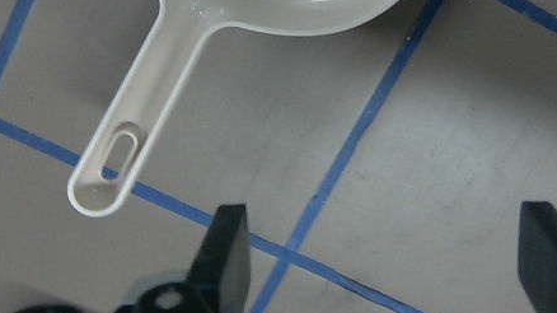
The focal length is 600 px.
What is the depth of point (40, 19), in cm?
38.7
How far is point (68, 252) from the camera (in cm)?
42.6
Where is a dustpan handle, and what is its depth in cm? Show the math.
Location: (126, 134)
Endpoints: (88, 216), (195, 2)
Apparent size = √((195 − 88)² + (216 − 2)²) = 239 px
Real size ≈ 13.3 cm
Distance from the camera = focal length × real size ÷ apparent size = 600 × 13.3 ÷ 239 = 33.4 cm
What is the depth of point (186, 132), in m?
0.411
